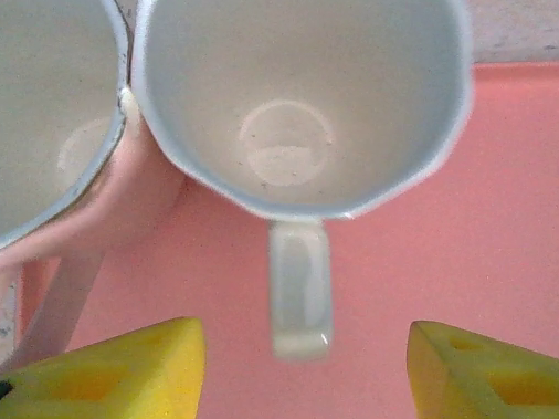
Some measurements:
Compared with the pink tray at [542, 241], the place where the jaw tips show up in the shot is lower.
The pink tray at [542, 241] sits 170 mm from the gripper's fingertips.
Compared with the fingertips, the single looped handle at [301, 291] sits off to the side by 1 mm to the left.
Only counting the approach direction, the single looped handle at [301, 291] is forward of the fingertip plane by 14 mm.
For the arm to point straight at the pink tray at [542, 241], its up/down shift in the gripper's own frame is 49 mm down.
